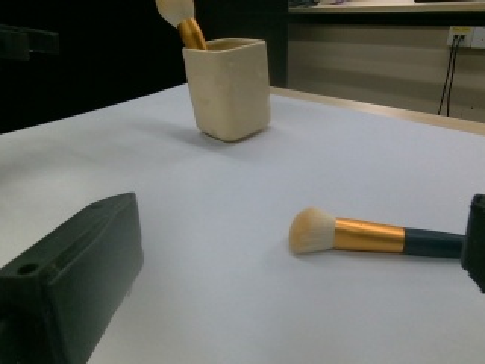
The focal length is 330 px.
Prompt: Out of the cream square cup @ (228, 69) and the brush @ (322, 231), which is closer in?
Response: brush

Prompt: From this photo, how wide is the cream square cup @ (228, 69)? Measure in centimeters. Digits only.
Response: 9.6

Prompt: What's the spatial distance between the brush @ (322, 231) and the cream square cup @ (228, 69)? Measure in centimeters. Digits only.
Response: 22.2

